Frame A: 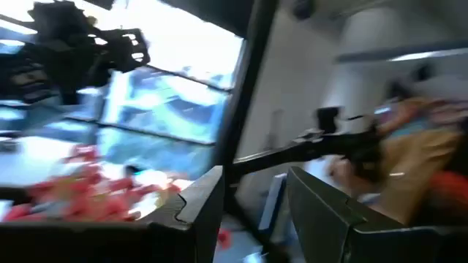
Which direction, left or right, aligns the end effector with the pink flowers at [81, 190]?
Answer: Left.
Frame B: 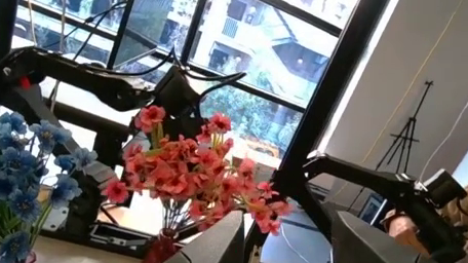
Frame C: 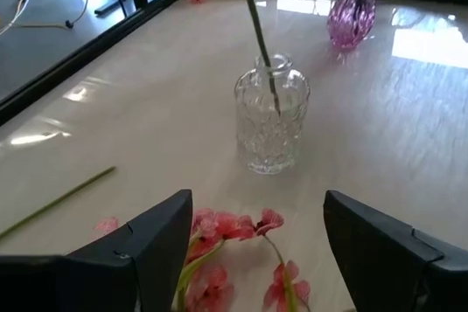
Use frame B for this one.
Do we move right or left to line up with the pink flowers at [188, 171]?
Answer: Left.
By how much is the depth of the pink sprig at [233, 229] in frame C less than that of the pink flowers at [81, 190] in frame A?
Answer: 8.1 cm.
